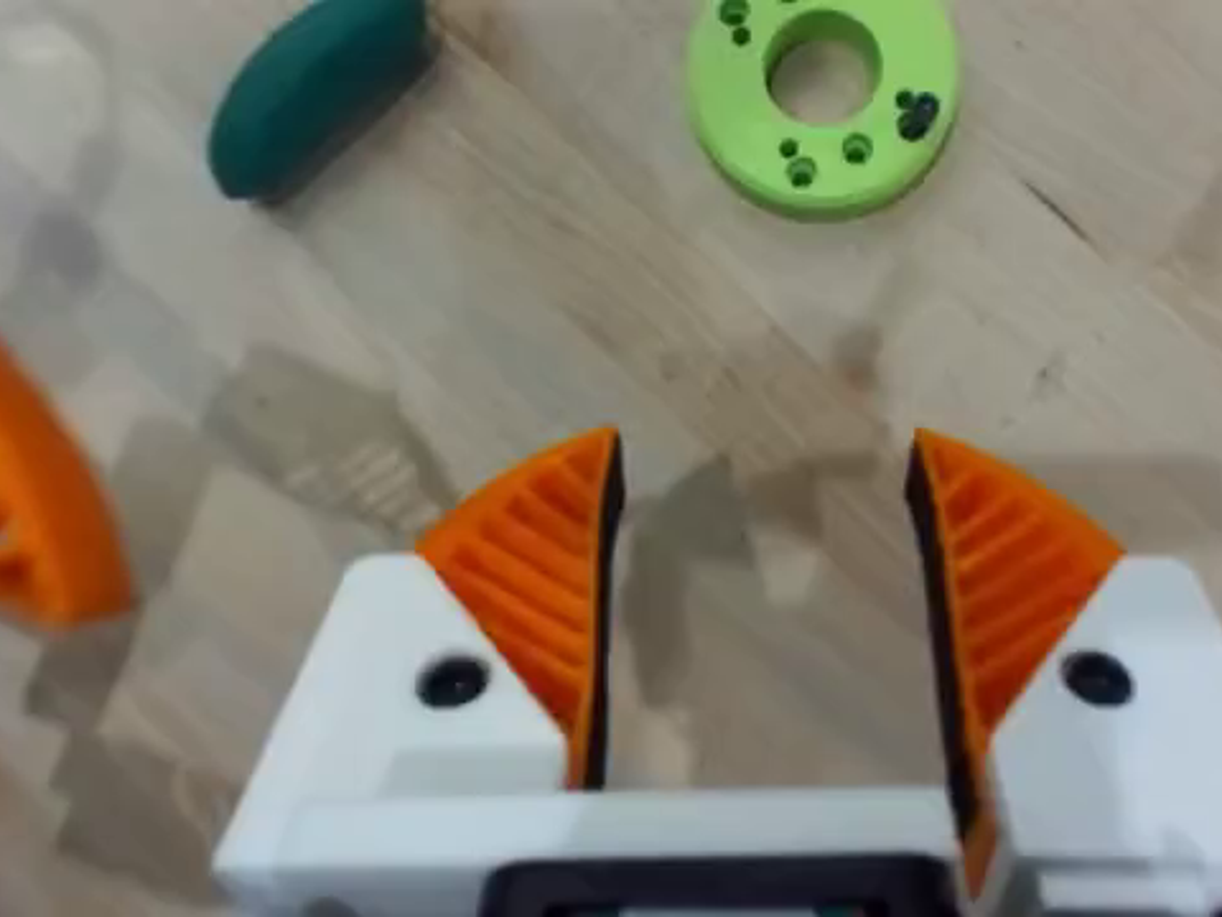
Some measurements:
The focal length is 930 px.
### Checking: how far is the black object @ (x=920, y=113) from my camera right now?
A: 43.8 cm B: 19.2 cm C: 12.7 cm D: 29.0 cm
D

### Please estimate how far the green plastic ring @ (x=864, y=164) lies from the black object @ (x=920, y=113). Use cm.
2.3 cm

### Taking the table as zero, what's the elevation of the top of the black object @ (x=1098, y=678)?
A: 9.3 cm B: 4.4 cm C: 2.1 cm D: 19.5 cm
D

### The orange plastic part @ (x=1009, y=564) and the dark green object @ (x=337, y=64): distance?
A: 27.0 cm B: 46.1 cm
A

